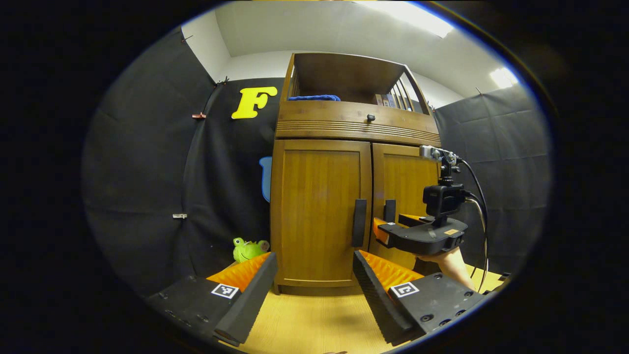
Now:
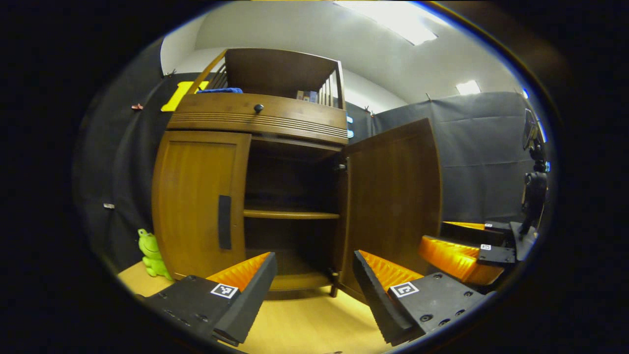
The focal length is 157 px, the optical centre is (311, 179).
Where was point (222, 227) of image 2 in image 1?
[356, 228]
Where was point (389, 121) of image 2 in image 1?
[452, 116]
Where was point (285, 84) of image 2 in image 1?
[358, 88]
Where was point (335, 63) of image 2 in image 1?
[402, 66]
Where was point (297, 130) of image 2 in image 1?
[404, 137]
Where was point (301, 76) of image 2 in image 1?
[374, 80]
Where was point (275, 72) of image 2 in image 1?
[348, 75]
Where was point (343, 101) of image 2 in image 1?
[426, 105]
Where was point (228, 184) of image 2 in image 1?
[357, 189]
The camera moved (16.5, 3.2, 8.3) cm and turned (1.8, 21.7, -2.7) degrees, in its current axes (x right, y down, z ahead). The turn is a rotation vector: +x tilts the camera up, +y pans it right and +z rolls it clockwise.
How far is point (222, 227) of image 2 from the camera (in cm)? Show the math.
Same point in image 1: (356, 228)
Lens distortion: too large to triangulate
Depth by eye ≈ 30.1 cm
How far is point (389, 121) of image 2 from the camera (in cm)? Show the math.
Same point in image 1: (452, 116)
Lens distortion: too large to triangulate
Depth by eye ≈ 118.2 cm
